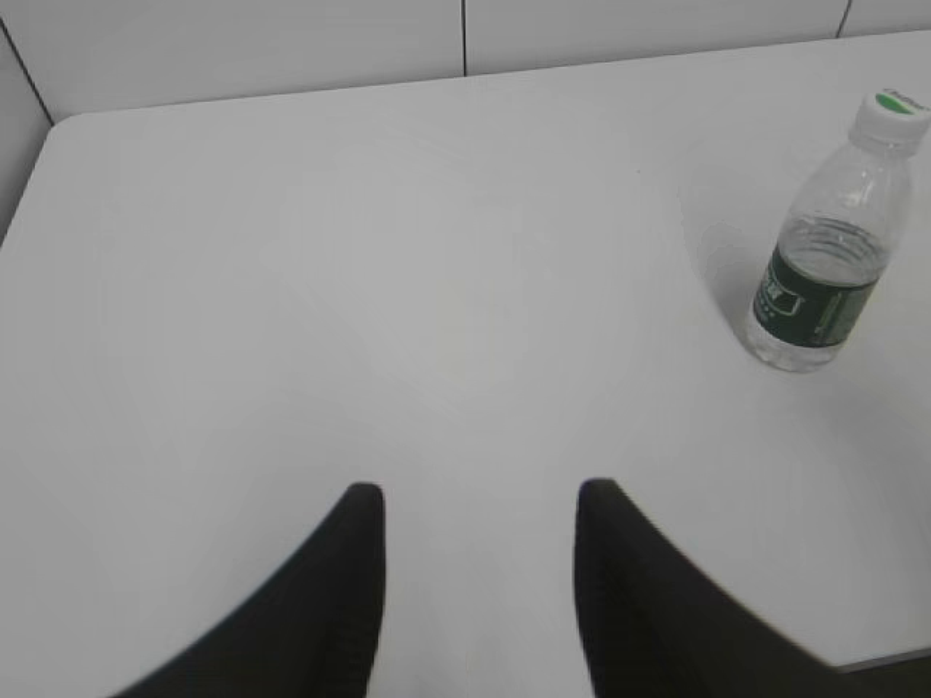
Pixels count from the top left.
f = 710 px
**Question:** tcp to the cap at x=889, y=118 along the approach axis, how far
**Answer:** The cap at x=889, y=118 is 24 cm ahead.

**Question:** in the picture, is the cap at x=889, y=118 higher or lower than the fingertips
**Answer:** The cap at x=889, y=118 is higher in the picture.

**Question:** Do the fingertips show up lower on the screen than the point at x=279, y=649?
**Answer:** Nope.

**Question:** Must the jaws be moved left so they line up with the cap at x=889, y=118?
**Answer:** nope

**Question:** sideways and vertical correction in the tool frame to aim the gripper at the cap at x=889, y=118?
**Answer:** Move the gripper 19 cm to the right and 5 cm up.

